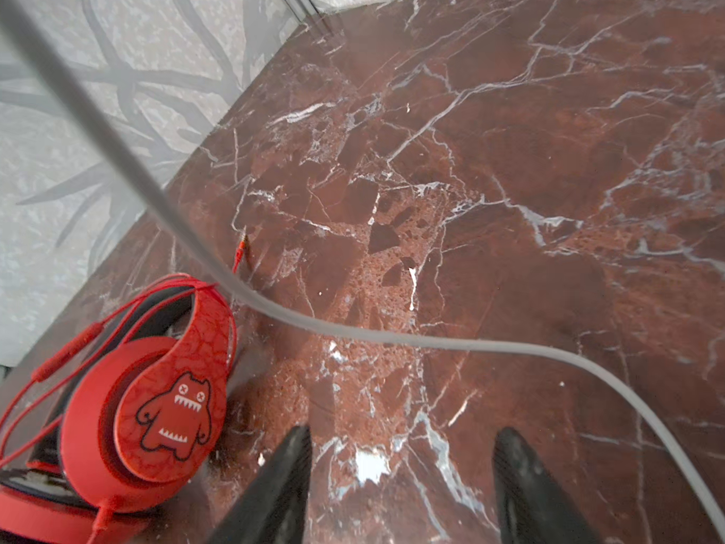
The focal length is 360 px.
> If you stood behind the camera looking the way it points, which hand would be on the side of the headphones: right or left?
left
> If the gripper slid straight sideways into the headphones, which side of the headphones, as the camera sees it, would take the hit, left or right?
right
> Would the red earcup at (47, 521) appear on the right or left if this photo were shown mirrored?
right
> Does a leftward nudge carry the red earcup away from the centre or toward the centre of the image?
away from the centre
